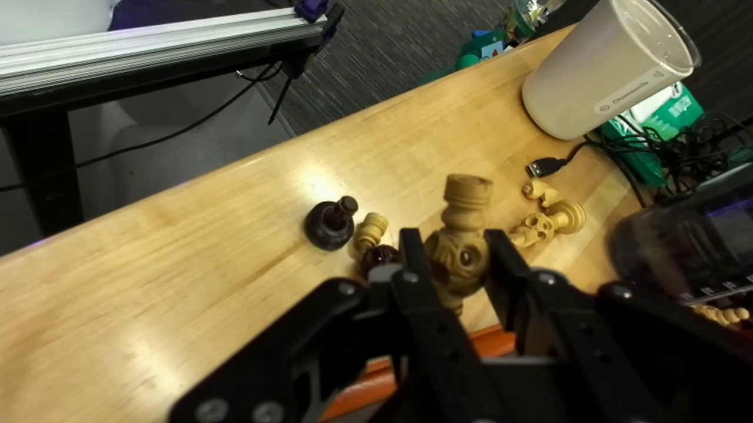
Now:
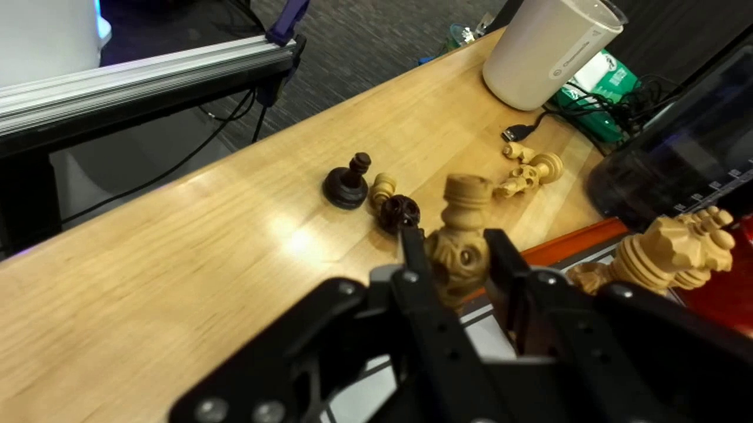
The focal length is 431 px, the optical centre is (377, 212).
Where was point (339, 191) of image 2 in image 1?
[321, 231]
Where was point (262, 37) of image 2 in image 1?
[291, 10]
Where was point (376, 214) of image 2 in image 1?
[359, 258]
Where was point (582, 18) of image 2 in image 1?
[645, 55]
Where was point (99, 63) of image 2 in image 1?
[109, 24]
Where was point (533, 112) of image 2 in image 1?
[571, 141]
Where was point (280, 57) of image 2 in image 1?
[308, 32]
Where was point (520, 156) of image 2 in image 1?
[541, 197]
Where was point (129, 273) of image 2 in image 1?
[64, 311]
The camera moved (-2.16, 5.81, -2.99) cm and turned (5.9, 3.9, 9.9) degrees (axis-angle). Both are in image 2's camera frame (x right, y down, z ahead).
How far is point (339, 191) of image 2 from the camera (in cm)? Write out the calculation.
Same point in image 1: (321, 231)
Lens distortion: small
Without the rotation = (321, 231) rotated by (-5.9, -3.9, -9.9) degrees = (298, 288)
Parallax in y = 288 − 191 = 97 px
Pixels from centre = 288 − 212 = 76 px
Depth = (focal length × move down − pixels from centre × move ahead) / parallax = (431 × 5.81 − 76 × (-2.99)) / 97 = (2504.11 − (-227.24)) / 97 = 2731.35 / 97 = 28.2 cm
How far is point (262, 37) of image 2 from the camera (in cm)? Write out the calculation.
Same point in image 1: (291, 10)
Lens distortion: small
Without the rotation = (291, 10) rotated by (-5.9, -3.9, -9.9) degrees = (235, 78)
Parallax in y = 78 − 37 = 41 px
Pixels from centre = 78 − 212 = -134 px
Depth = (focal length × move down − pixels from centre × move ahead) / parallax = (431 × 5.81 − (-134) × (-2.99)) / 41 = (2504.11 − 400.66) / 41 = 2103.45 / 41 = 51.3 cm
